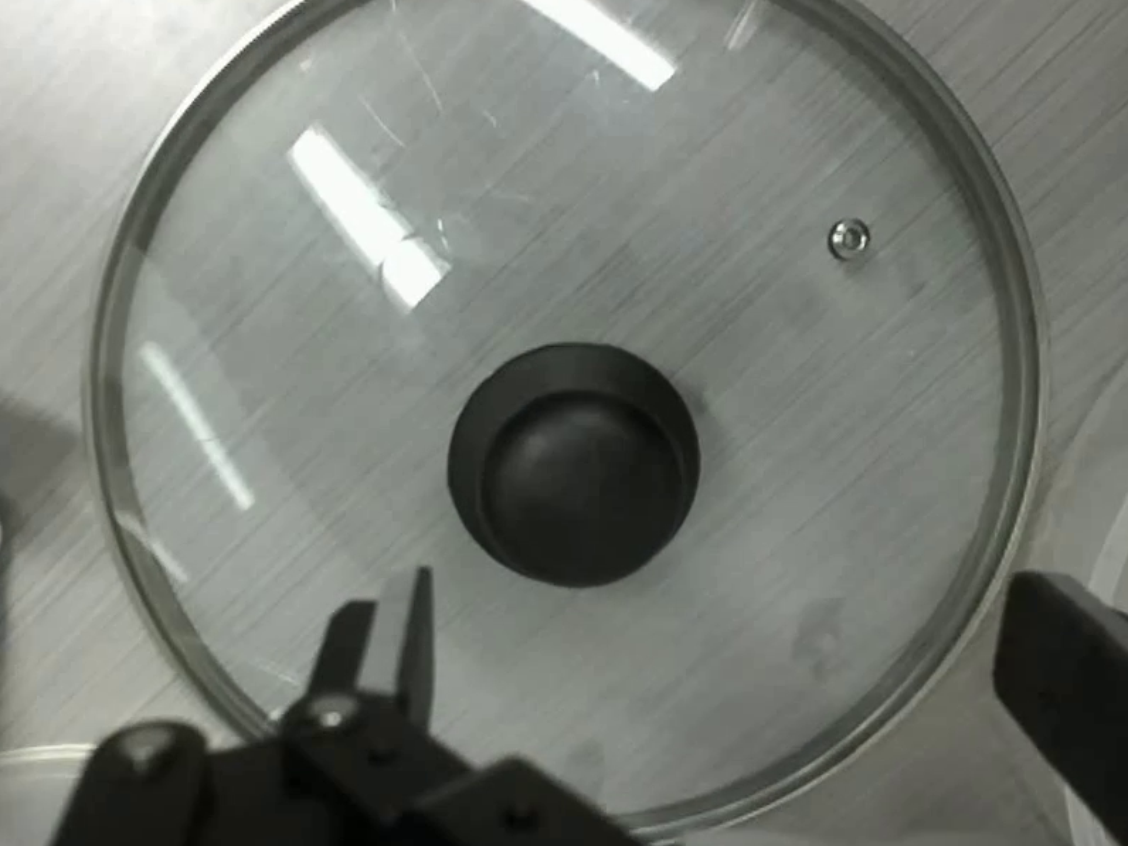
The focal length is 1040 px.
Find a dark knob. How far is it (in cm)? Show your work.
Location: (576, 440)
Edge pixels: (573, 343), (573, 585)
Span in the image = 585 - 343 = 242 px
True span ≈ 5.4 cm
Depth = focal length × true span / span in the image = 1040 × 5.4 / 242 = 23.2 cm
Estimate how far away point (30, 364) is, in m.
0.274
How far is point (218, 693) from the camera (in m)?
0.298
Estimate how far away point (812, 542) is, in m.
0.286
